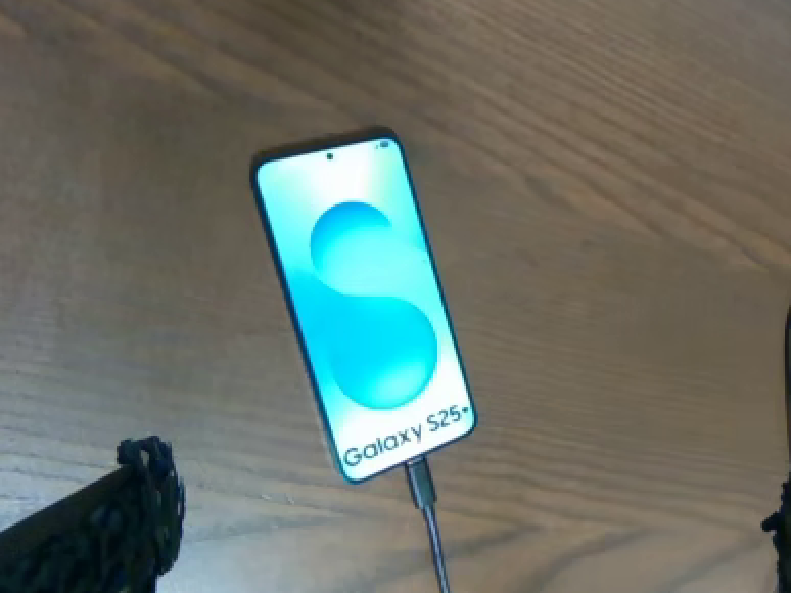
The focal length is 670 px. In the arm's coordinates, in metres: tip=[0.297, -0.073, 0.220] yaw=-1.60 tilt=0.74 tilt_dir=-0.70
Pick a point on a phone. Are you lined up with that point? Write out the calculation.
Phone: at (332, 183)
Spot straight below the gripper: (222, 391)
Error right in the picture ≈ 0.042 m
Error up in the picture ≈ 0.096 m
Picture right, in the arm's axes = (cos(yaw), sin(yaw)) = (cos(-1.60), sin(-1.60)) = (-0.029, -1.000)
Picture up, in the arm's axes = (-sin(yaw), cos(yaw)) = (1.000, -0.029)
Move = error right * picture right + error up * picture up = 0.042 * (-0.029, -1.000) + 0.096 * (1.000, -0.029) = (0.095, -0.045) m
New position = tip + move = (0.297, -0.073) + (0.095, -0.045) = (0.392, -0.118) m
Distance to move = sqrt(0.095^2 + (-0.045)^2) = 0.105 m
Lined up (within 0.02 m)? 0.105 >= 0.02, so no
